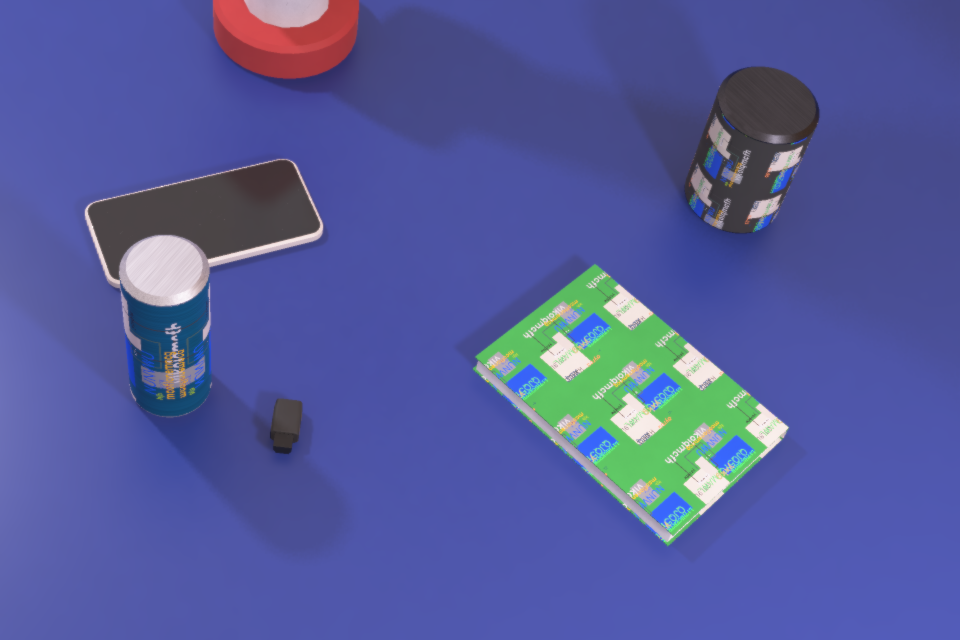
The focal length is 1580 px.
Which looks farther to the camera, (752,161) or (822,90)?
(822,90)

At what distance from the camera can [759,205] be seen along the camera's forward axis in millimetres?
1160

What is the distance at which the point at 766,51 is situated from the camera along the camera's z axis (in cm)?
130.8

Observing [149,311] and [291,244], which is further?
[291,244]

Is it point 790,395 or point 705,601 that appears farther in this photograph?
point 790,395

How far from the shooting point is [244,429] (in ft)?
3.409

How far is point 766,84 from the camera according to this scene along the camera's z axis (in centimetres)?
113.0

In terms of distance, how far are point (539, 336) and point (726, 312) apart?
0.487 feet

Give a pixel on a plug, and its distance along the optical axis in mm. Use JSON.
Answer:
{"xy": [285, 424], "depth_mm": 1030}

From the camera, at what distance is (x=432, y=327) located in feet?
3.626

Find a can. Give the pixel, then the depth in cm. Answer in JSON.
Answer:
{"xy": [167, 324], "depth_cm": 94.6}

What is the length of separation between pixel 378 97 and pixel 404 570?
0.402 metres

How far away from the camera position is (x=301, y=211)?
1139 millimetres

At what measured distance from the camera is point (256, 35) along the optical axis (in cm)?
119.6

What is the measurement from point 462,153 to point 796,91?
0.829ft

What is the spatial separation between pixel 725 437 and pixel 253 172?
1.280ft

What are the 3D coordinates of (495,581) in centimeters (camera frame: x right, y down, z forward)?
(1.0, 16.5, 99.9)

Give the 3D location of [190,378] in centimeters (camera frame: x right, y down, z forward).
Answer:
(-18.4, 3.7, 100.4)

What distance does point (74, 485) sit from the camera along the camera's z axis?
1.000 m
